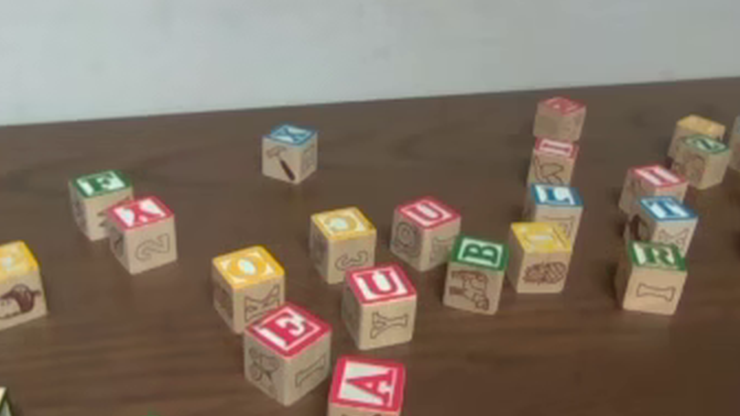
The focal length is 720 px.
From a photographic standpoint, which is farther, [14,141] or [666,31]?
[666,31]

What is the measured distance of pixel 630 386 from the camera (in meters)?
0.357

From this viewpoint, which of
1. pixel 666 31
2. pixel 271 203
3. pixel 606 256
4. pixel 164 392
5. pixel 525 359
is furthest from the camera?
pixel 666 31

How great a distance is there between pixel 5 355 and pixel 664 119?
1.916 feet

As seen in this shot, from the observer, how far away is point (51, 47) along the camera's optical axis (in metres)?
0.554

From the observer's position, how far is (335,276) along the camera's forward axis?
0.412 meters

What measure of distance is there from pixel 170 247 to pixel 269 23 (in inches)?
10.13

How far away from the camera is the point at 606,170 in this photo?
0.572 meters

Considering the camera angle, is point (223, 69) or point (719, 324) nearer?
point (719, 324)

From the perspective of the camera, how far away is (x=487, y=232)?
47.8cm

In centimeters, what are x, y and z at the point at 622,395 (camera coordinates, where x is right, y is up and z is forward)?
(12.4, -9.2, 35.1)

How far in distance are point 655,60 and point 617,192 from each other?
283mm

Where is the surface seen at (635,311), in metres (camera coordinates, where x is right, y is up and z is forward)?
(0.152, -0.059, 0.411)

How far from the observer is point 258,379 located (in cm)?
33.4

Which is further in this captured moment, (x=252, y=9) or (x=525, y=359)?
(x=252, y=9)

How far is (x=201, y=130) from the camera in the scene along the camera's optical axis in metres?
0.584

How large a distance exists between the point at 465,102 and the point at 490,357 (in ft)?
1.171

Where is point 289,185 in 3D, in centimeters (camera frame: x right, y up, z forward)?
(-5.8, 1.6, 51.5)

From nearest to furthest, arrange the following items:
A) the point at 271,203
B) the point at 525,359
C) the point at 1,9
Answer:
the point at 525,359
the point at 271,203
the point at 1,9

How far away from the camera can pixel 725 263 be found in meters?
0.463

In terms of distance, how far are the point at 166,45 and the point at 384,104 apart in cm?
19.8

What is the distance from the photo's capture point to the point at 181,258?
426mm

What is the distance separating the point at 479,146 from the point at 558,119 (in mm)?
70
